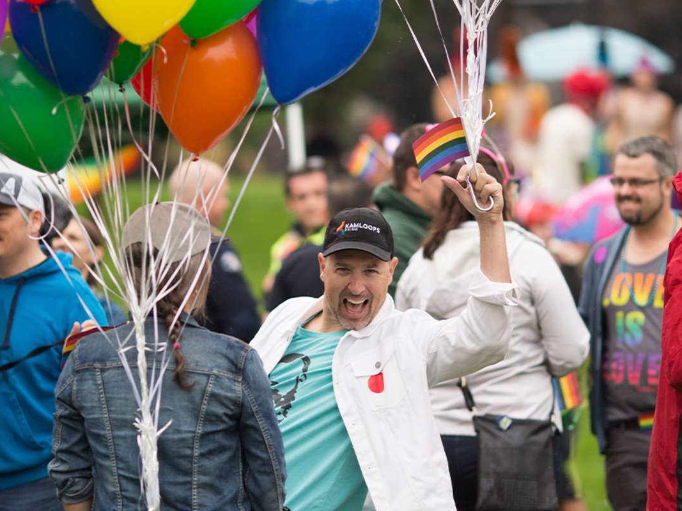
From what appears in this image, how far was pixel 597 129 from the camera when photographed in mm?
35274

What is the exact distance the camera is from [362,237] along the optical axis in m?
7.47

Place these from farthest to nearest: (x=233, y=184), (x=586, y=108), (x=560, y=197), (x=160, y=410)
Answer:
1. (x=233, y=184)
2. (x=586, y=108)
3. (x=560, y=197)
4. (x=160, y=410)

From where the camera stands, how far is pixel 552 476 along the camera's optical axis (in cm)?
983

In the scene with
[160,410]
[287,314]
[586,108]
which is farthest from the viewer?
[586,108]

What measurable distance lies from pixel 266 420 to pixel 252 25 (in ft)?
5.08

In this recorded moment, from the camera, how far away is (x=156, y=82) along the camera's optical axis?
7407 millimetres

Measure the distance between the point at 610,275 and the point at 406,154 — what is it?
4.26 feet

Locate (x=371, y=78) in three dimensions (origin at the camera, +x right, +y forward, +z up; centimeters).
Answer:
(64, 4869, 378)

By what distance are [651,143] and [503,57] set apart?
27338mm

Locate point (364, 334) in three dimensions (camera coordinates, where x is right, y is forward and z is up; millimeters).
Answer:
(76, 7543, -261)

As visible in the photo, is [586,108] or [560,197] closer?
[560,197]

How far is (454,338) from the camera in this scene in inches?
285

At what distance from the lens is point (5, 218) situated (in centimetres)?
939

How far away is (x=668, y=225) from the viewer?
11.4 m

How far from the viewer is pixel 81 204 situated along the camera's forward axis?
77.3 feet

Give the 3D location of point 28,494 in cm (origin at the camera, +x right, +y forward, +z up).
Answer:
(-126, 919, -96)

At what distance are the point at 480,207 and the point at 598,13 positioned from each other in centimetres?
5003

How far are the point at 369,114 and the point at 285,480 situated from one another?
5886cm

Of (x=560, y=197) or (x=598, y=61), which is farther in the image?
(x=598, y=61)

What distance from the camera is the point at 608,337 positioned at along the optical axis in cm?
1143

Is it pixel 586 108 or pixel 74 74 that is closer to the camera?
pixel 74 74

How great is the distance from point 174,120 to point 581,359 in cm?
298
